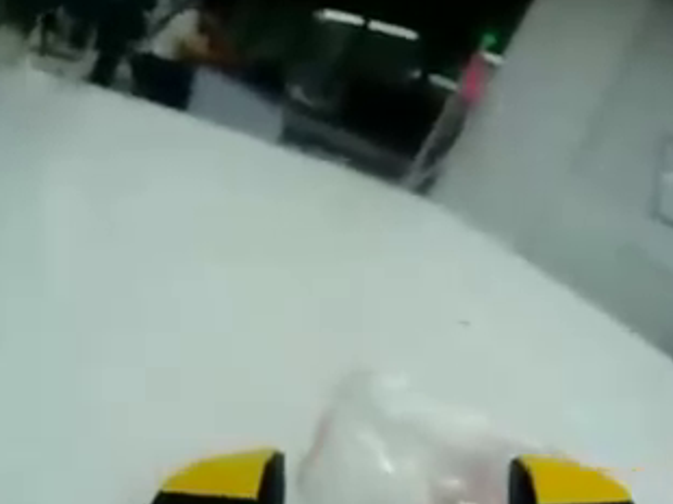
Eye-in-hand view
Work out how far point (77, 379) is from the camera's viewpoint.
122 mm
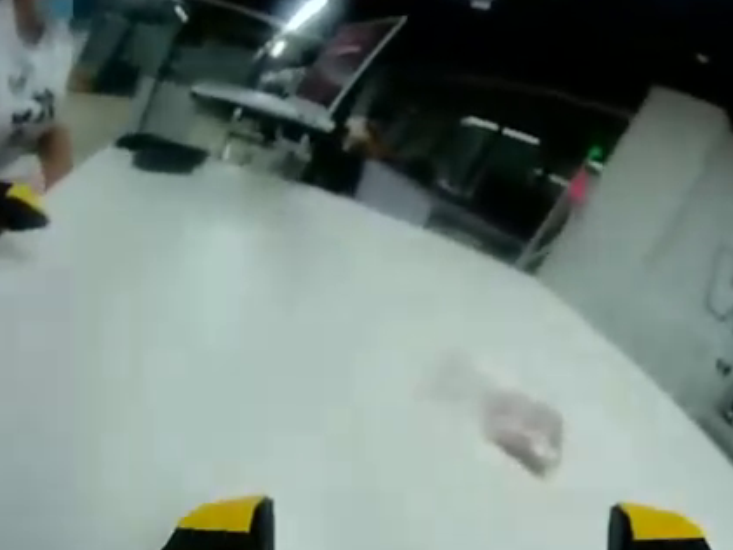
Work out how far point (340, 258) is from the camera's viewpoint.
439 mm
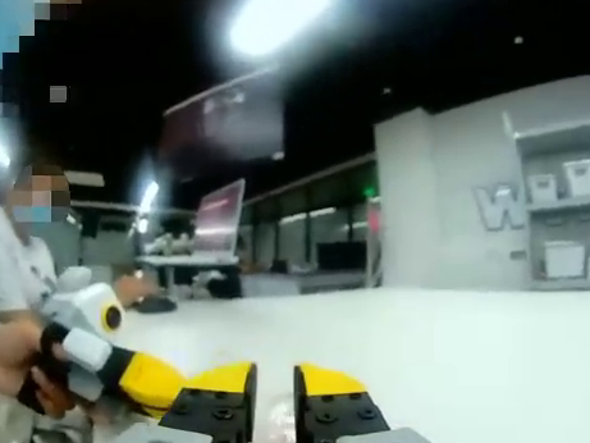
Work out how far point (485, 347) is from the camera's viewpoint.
291 mm
